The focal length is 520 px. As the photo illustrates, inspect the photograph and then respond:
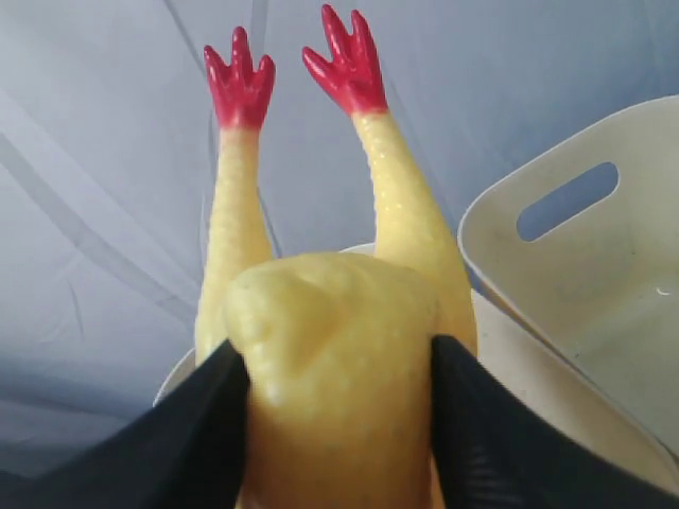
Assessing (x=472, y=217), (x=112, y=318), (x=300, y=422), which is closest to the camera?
(x=300, y=422)

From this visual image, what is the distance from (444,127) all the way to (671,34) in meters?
0.249

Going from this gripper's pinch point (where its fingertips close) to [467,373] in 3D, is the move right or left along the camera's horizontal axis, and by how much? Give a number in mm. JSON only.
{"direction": "right", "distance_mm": 22}

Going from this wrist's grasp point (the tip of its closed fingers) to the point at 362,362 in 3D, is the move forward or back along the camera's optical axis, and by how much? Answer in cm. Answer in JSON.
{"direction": "back", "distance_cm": 2.3}

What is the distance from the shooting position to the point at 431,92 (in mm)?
479

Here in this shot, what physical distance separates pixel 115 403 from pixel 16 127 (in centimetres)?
32.7

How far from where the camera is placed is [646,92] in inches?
21.57

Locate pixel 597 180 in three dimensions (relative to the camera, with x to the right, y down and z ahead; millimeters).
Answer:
(182, -35, 370)

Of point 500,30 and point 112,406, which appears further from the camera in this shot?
point 112,406

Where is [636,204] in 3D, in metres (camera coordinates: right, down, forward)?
(0.199, -0.018, 0.353)

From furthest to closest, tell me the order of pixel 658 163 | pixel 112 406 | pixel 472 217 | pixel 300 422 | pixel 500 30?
pixel 112 406 > pixel 500 30 > pixel 658 163 > pixel 472 217 > pixel 300 422

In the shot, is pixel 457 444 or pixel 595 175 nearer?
pixel 457 444

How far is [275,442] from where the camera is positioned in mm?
94

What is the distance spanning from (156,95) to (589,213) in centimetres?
32.8

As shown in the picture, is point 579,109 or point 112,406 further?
point 112,406

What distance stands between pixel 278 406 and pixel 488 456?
0.037 m

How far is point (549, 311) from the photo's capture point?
1.185 feet

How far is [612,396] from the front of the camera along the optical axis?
333mm

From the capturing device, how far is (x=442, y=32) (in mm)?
455

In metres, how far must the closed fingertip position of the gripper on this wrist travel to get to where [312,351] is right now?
0.026

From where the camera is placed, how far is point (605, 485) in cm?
6.4

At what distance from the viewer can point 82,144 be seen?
41.5 cm

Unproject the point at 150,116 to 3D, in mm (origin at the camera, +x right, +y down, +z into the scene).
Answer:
(-149, -91, 417)

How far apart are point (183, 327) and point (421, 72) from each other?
0.340 metres

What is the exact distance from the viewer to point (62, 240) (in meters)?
0.453

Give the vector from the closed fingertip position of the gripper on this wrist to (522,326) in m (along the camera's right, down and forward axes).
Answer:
(0.080, 0.010, 0.112)

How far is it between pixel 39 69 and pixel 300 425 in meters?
0.386
